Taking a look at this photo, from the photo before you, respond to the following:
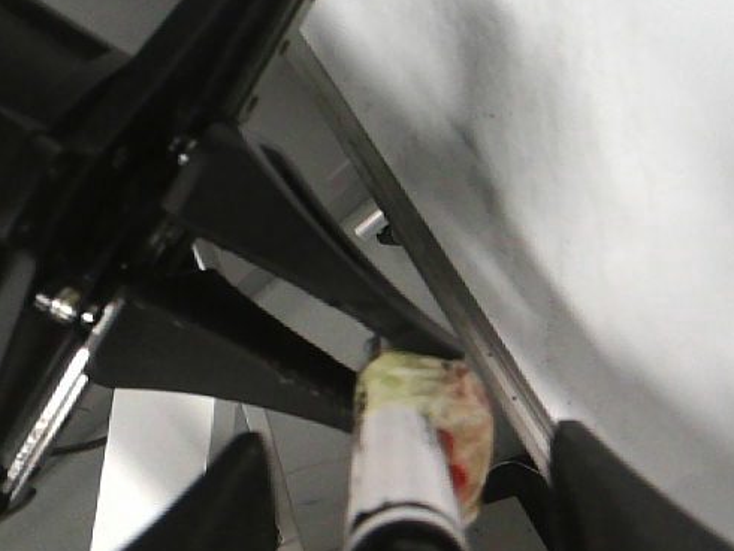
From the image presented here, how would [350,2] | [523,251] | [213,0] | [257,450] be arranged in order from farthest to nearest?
1. [350,2]
2. [523,251]
3. [213,0]
4. [257,450]

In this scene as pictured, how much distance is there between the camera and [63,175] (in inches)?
5.96

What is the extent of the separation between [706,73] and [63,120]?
0.133 metres

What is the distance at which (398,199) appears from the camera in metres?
0.322

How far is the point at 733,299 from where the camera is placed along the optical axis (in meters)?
0.157

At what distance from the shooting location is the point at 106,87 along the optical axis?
0.547 ft

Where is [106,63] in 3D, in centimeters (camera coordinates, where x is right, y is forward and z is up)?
(-5.8, 17.0, 4.8)

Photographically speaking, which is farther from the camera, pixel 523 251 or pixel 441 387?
pixel 523 251

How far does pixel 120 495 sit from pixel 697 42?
0.526 m

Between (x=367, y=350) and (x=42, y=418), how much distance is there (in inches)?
3.28

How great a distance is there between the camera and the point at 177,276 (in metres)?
0.190

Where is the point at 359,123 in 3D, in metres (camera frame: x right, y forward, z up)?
(-0.003, 0.346, 0.072)

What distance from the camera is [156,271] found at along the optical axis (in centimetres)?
18.1

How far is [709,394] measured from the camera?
0.562 ft

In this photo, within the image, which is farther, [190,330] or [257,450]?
[190,330]

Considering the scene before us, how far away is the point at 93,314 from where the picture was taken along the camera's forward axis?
17.3cm

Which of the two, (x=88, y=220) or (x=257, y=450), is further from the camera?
(x=88, y=220)

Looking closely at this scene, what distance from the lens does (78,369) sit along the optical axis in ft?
0.607

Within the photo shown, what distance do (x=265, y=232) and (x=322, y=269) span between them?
0.051ft

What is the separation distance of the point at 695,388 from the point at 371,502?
0.114 meters

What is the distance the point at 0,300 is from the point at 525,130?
0.146 m

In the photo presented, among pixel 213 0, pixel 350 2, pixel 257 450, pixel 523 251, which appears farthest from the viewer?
pixel 350 2

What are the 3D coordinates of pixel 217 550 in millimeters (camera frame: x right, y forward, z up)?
(-16, 82, -30)
